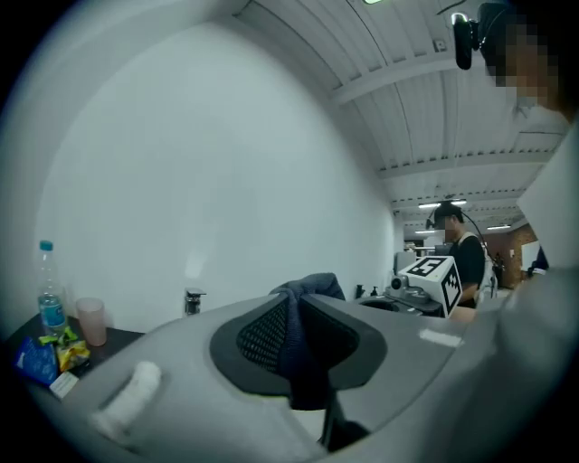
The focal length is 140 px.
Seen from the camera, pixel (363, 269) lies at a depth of 132.7 cm.
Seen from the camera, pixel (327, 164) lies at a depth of 91.2 cm.
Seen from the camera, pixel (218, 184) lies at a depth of 41.5 cm.
